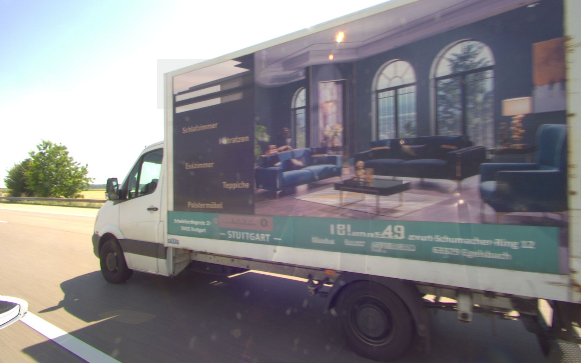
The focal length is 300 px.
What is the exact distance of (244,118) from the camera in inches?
127

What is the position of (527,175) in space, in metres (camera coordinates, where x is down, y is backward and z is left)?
(-0.08, -1.99, -1.59)

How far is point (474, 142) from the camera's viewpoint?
2.15 metres

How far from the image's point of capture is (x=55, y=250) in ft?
24.5

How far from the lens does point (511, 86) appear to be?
205 centimetres

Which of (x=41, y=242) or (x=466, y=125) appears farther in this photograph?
(x=41, y=242)

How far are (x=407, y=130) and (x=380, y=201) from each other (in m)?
0.60

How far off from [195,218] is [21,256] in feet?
19.1

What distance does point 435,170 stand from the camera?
2.27 meters

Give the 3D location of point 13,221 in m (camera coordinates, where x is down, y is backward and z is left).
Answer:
(1.59, -14.10, 13.16)

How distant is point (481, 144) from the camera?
6.96 ft

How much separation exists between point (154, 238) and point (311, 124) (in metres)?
2.86

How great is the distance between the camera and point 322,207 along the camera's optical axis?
275 cm

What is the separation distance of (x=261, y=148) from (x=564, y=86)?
239 cm

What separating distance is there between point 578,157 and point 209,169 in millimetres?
3401

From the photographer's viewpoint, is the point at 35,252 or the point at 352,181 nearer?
the point at 352,181

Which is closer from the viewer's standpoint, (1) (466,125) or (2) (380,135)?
(1) (466,125)

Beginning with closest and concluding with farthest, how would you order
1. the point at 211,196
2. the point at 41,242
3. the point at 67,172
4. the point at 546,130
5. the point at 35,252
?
the point at 546,130 < the point at 211,196 < the point at 35,252 < the point at 41,242 < the point at 67,172

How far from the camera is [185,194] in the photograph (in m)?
4.12

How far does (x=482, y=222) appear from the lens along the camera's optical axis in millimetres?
2101

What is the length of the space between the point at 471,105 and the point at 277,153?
1696 mm

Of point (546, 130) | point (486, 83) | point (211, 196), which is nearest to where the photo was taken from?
point (546, 130)

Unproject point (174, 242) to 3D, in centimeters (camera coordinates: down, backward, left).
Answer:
(73, -403, 158)
